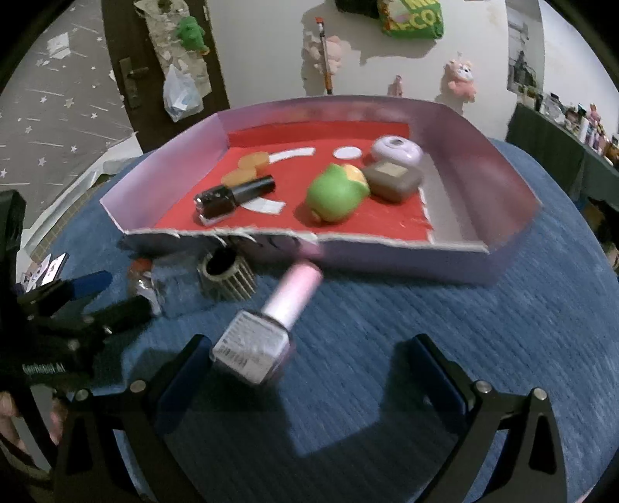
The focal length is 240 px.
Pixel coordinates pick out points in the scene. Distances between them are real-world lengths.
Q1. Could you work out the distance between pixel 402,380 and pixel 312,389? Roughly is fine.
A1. 5cm

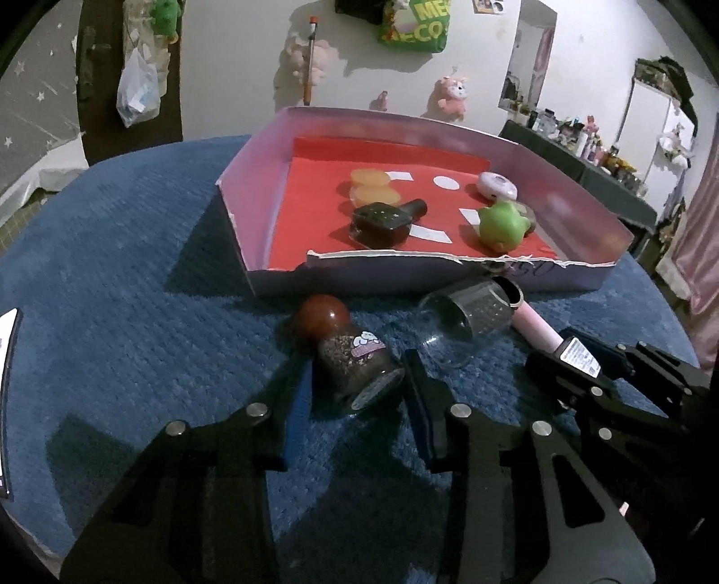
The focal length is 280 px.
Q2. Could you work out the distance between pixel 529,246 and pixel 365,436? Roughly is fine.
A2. 22cm

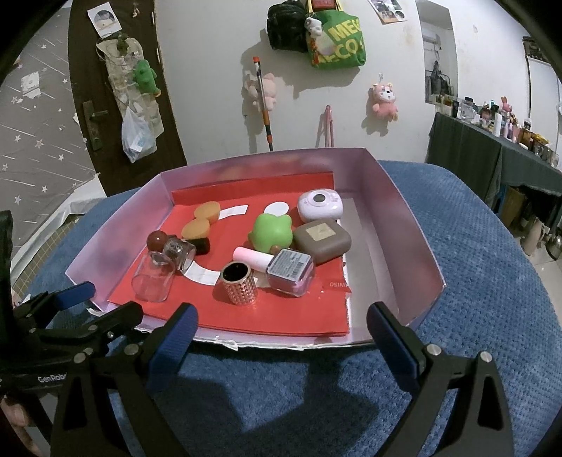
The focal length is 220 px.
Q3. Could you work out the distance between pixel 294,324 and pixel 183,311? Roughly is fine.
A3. 9cm

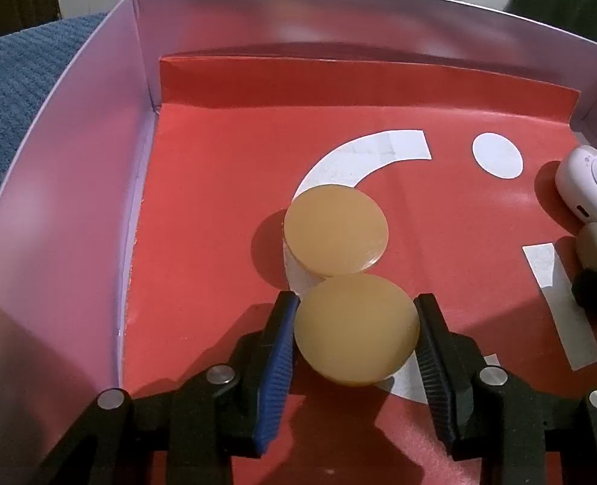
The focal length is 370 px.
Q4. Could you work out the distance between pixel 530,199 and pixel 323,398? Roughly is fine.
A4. 15cm

